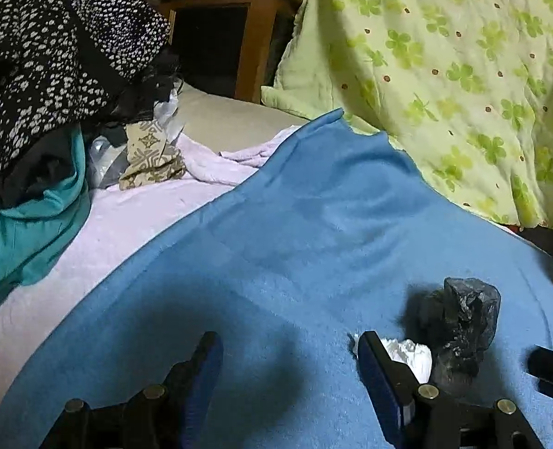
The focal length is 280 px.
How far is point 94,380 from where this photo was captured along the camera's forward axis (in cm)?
15.5

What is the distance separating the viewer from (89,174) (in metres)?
0.40

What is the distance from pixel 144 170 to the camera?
44.6 cm

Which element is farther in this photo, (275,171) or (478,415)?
(275,171)

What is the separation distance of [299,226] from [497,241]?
431 millimetres

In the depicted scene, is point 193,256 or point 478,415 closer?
point 478,415

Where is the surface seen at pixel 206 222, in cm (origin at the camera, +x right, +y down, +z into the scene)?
(-8.4, -0.3, 33.8)

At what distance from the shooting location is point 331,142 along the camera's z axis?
0.48 m

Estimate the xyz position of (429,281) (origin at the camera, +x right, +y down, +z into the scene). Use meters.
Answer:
(0.186, 0.064, 0.304)

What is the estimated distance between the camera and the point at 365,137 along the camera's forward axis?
49.5 cm

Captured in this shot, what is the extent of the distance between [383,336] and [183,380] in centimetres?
20.4

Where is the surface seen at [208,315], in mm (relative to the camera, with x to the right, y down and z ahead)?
(-57, 74, 223)

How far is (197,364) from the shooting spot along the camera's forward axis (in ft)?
0.29

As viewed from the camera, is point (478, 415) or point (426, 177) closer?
point (478, 415)

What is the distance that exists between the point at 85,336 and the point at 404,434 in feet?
0.78

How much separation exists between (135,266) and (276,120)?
46.9 centimetres

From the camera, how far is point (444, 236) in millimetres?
407

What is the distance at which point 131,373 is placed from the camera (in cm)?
16.7

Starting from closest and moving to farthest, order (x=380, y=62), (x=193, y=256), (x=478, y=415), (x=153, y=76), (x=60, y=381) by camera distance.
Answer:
(x=478, y=415), (x=60, y=381), (x=193, y=256), (x=153, y=76), (x=380, y=62)

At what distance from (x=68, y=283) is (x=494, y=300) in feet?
1.43

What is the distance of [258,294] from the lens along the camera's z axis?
0.809 feet

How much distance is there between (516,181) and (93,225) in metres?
0.98

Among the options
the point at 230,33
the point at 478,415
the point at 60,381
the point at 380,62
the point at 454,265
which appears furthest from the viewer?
the point at 230,33
